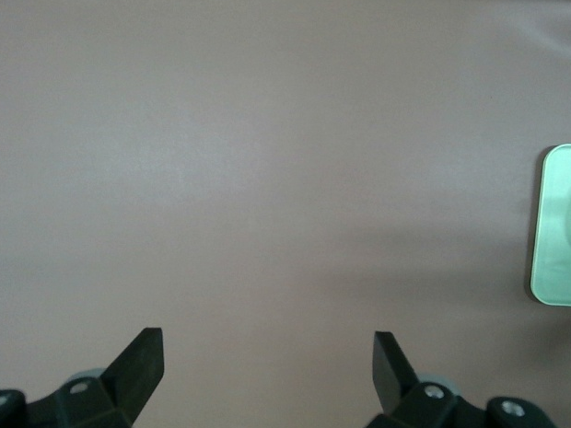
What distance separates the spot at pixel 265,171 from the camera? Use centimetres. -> 58.8 centimetres
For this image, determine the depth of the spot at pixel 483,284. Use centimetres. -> 59.0 centimetres
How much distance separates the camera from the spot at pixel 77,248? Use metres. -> 0.601 metres
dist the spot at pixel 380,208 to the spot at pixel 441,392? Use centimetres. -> 50.1 centimetres
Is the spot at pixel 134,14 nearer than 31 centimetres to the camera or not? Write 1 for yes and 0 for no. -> 0
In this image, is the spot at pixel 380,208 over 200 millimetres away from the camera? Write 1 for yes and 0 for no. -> 1
